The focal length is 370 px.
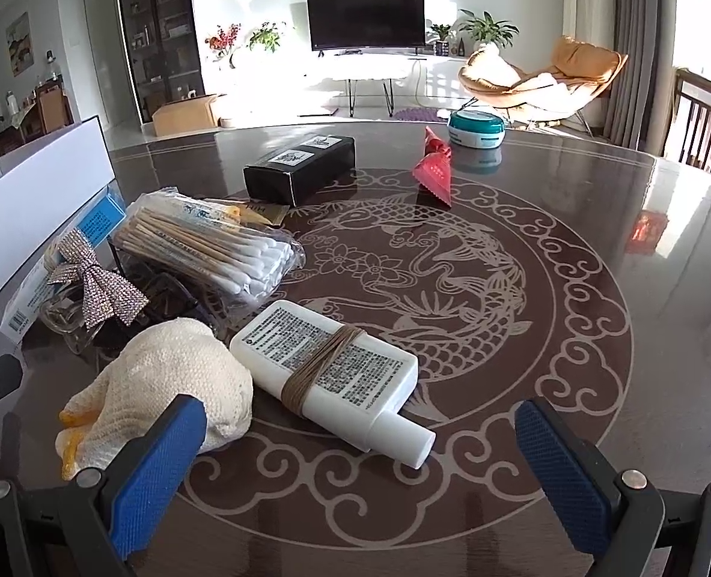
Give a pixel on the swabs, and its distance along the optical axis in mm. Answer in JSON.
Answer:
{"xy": [219, 246], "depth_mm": 213}

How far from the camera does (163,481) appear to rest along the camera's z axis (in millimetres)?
76

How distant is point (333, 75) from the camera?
2.40m

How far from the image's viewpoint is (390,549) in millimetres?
113

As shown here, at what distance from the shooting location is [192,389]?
125 millimetres

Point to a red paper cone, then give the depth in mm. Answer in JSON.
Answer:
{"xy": [433, 172], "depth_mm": 298}

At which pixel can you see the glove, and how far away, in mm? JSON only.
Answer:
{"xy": [184, 384], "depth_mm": 124}

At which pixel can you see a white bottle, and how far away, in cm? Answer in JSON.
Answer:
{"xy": [333, 367], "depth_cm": 15.8}

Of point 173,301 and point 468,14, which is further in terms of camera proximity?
point 468,14

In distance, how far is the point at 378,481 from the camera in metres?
0.14

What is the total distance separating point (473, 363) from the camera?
0.18m

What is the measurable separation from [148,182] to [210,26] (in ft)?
9.88

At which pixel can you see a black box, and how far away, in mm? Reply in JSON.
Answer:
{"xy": [301, 168], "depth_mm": 301}

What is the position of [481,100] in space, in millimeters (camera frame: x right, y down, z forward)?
(623, -934, 1593)

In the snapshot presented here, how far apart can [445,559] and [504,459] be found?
5.1 centimetres

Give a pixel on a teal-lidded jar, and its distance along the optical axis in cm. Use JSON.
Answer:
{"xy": [476, 129], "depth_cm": 39.3}

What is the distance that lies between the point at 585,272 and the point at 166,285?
286 mm

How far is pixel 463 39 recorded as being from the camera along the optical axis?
7.378ft

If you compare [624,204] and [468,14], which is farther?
[468,14]

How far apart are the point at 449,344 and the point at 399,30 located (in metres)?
2.88

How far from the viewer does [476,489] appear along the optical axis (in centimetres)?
12.8

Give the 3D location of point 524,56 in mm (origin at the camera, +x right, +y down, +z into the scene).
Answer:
(1267, -1754, 2181)

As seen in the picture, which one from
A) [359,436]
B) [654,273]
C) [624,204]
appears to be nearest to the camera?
[359,436]
